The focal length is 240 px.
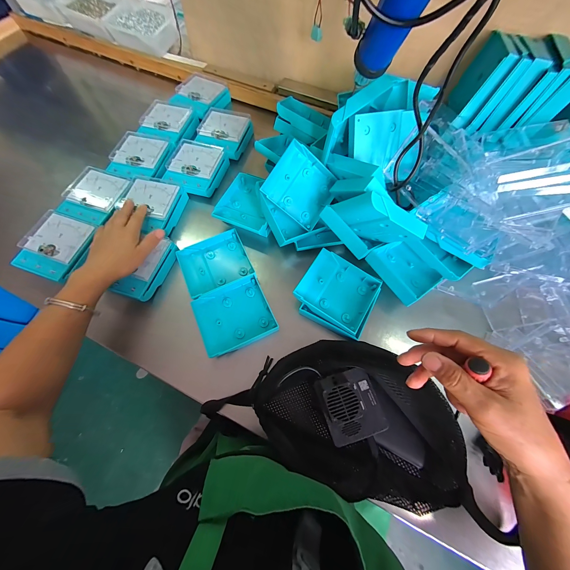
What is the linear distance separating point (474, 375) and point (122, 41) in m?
1.056

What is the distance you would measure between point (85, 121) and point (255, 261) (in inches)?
27.91

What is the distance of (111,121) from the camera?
1078 mm

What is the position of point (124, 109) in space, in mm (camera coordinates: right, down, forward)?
(-729, -796, 1090)

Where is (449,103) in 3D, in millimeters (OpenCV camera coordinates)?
(317, -350, 463)

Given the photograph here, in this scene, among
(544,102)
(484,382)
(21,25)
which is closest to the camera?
(484,382)

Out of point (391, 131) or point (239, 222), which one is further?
point (239, 222)

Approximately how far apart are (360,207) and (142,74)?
2.645 feet

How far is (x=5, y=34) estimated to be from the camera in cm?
74.7

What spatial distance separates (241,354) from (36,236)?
1.366ft

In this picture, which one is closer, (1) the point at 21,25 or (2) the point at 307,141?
(2) the point at 307,141

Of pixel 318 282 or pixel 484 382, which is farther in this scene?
pixel 318 282

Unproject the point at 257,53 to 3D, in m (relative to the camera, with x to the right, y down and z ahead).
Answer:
(-0.065, -0.545, 0.567)

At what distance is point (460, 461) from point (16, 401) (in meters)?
0.542

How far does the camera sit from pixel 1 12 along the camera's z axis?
2.524 feet

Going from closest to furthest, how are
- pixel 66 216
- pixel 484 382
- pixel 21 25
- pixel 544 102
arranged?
pixel 484 382 → pixel 544 102 → pixel 66 216 → pixel 21 25

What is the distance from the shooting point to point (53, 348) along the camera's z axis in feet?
1.006

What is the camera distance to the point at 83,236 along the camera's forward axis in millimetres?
420

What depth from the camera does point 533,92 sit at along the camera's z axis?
34.6 cm

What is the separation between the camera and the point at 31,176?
3.533 ft

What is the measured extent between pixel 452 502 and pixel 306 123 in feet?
2.124

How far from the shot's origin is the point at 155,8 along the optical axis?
2.155ft

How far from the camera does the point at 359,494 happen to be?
0.896 feet
